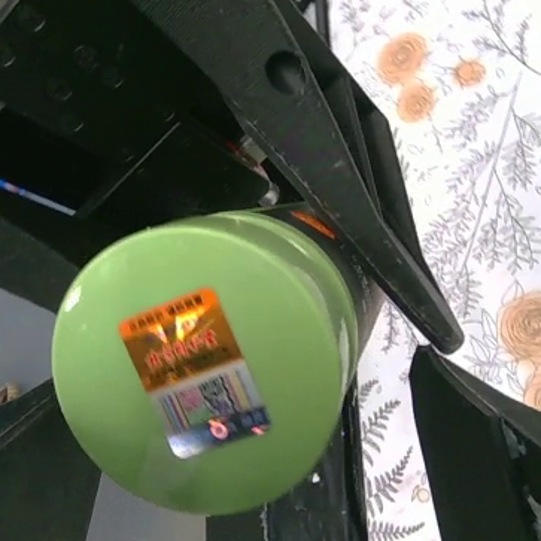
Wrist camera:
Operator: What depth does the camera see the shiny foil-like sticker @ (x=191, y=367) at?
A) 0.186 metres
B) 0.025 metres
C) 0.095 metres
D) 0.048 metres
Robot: C
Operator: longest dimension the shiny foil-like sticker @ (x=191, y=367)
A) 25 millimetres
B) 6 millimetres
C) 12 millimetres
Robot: A
